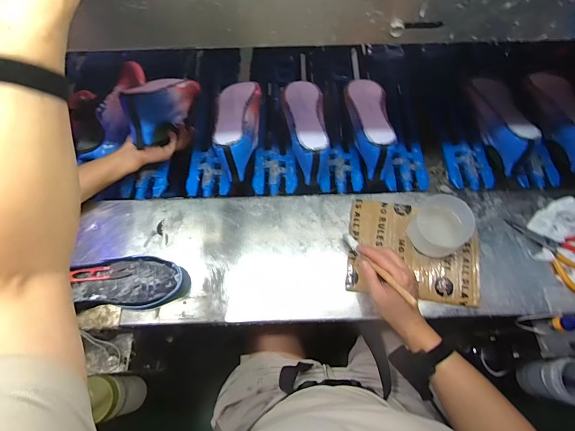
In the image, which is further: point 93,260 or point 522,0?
point 93,260

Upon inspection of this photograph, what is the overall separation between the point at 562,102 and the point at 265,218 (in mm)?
689

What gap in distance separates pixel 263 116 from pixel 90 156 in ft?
1.232

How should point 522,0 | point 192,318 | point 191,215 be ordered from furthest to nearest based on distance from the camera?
point 191,215
point 192,318
point 522,0

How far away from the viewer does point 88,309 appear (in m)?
0.585

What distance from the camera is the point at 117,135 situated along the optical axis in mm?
730

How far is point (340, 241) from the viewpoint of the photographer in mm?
612

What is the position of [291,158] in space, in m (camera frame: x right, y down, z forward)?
(0.010, -0.128, 0.741)

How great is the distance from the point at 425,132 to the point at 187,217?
1.951 feet

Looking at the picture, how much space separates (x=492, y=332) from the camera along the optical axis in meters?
0.749

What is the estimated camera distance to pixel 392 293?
0.501 m

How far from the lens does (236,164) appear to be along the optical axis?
2.174ft

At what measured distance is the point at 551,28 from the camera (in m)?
0.367

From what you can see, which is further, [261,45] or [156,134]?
[156,134]

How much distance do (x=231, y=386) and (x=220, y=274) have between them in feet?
0.747

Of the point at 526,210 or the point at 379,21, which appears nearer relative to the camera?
the point at 379,21

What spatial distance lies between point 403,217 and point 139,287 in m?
0.496

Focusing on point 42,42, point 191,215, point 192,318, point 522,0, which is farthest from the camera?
point 191,215

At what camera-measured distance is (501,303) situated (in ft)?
1.896

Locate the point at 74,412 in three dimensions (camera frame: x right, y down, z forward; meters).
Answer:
(-0.141, 0.132, 0.228)

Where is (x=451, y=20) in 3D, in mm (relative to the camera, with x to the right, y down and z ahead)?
(182, -217, 360)

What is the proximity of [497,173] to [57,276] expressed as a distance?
0.807 m

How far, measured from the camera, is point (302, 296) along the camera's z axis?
2.429 feet
